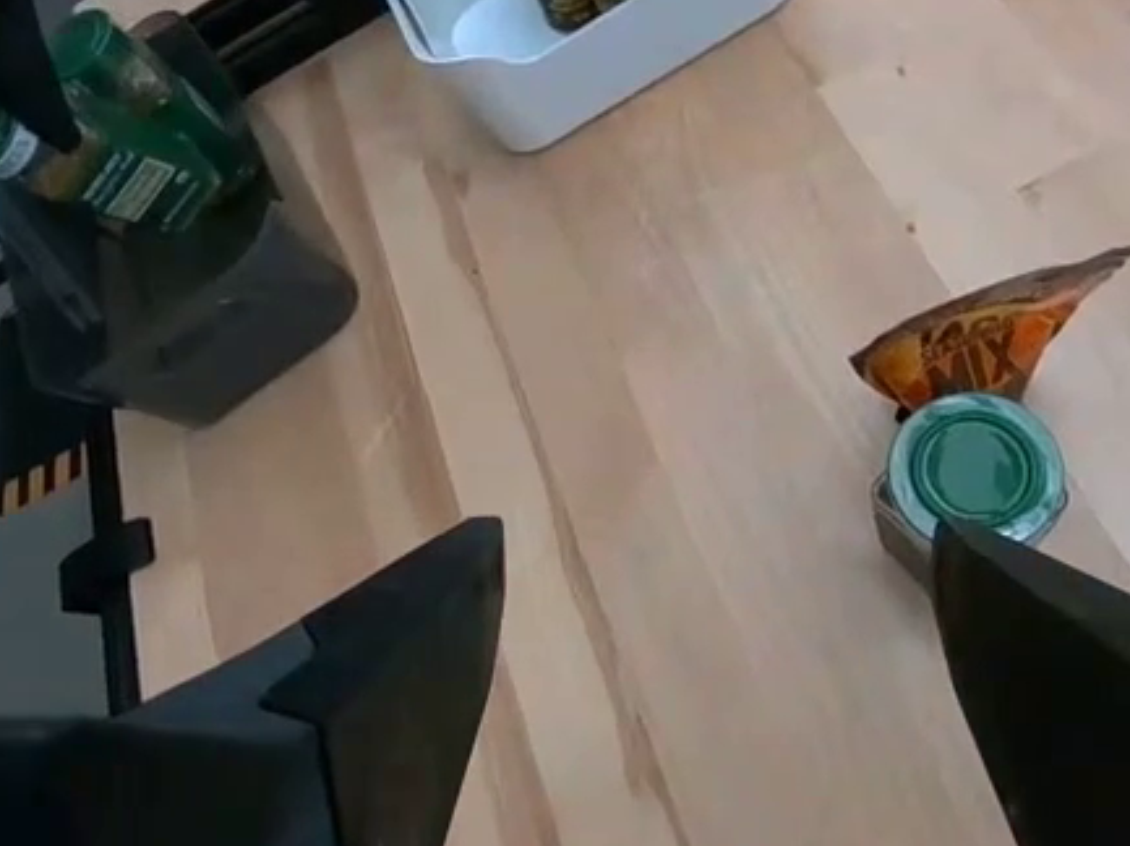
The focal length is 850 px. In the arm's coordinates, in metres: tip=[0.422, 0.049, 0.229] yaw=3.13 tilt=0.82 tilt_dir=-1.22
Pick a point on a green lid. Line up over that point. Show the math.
Green lid: pixel (974, 453)
Going straight down, the gripper lands at: (892, 677)
Offset right in the picture: about 0.036 m
Offset up in the picture: about 0.048 m
Picture right, in the arm's axes = (cos(yaw), sin(yaw)) = (cos(3.13), sin(3.13)) = (-1.000, 0.012)
Picture up, in the arm's axes = (-sin(yaw), cos(yaw)) = (-0.012, -1.000)
Move = offset right * picture right + offset up * picture up = 0.036 * (-1.000, 0.012) + 0.048 * (-0.012, -1.000) = (-0.037, -0.048) m
New position = tip + move = (0.422, 0.049) + (-0.037, -0.048) = (0.385, 0.001) m
Distance to move = sqrt((-0.037)^2 + (-0.048)^2) = 0.061 m
Lined up before moving (within 0.02 m)? 0.061 >= 0.02, so no
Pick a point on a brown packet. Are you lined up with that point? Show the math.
Brown packet: pixel (966, 345)
Going straight down, the gripper lands at: (892, 677)
Offset right in the picture: about 0.041 m
Offset up in the picture: about 0.101 m
Picture right, in the arm's axes = (cos(yaw), sin(yaw)) = (cos(3.13), sin(3.13)) = (-1.000, 0.012)
Picture up, in the arm's axes = (-sin(yaw), cos(yaw)) = (-0.012, -1.000)
Move = offset right * picture right + offset up * picture up = 0.041 * (-1.000, 0.012) + 0.101 * (-0.012, -1.000) = (-0.042, -0.101) m
New position = tip + move = (0.422, 0.049) + (-0.042, -0.101) = (0.380, -0.052) m
Distance to move = sqrt((-0.042)^2 + (-0.101)^2) = 0.109 m
Lined up (within 0.02 m)? 0.109 >= 0.02, so no
